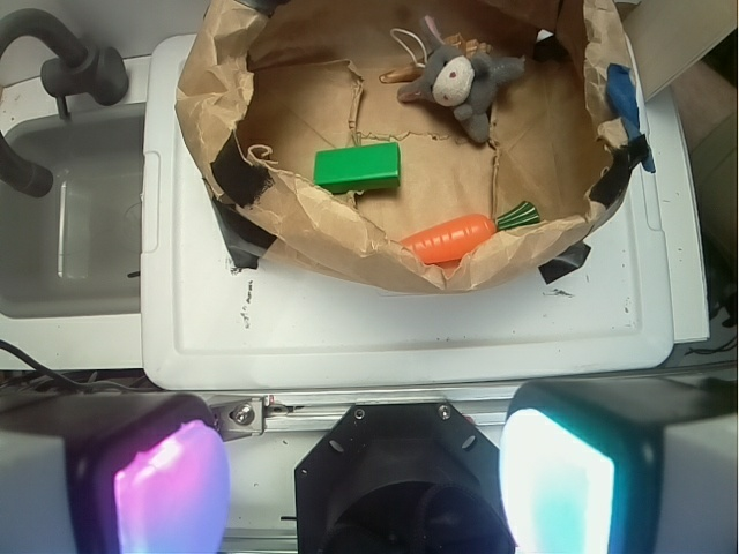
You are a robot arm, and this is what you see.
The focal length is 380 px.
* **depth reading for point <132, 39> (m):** 0.316
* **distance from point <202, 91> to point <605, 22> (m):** 0.226
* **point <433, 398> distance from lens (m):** 0.281
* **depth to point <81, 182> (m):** 0.385
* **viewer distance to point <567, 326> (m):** 0.280
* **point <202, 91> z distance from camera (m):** 0.208
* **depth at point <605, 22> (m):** 0.190
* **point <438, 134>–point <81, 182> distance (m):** 0.365
